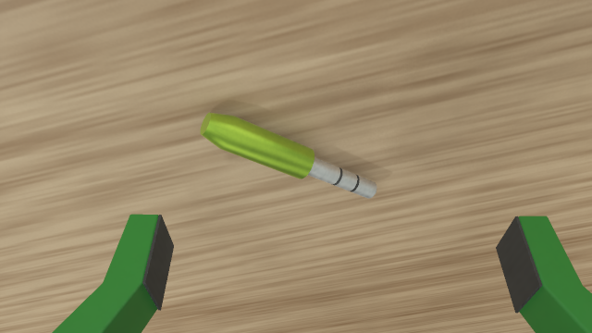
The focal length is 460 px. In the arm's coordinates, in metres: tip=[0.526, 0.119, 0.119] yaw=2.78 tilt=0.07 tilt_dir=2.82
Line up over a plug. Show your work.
Plug: at (279, 153)
Where the gripper would land: (324, 148)
Error right in the image ≈ -0.015 m
Error up in the image ≈ 0.009 m
Image right, in the arm's axes = (cos(yaw), sin(yaw)) = (cos(2.78), sin(2.78)) = (-0.935, 0.354)
Image up, in the arm's axes = (-sin(yaw), cos(yaw)) = (-0.354, -0.935)
Move = error right × image right + error up × image up = -0.015 × (-0.935, 0.354) + 0.009 × (-0.354, -0.935) = (0.011, -0.014) m
Goal = tip + move = (0.526, 0.119) + (0.011, -0.014) = (0.537, 0.105) m
Length of the move = √(0.011² + (-0.014)²) = 0.018 m
Lined up to begin with (within 0.02 m)? 0.018 < 0.02, so yes
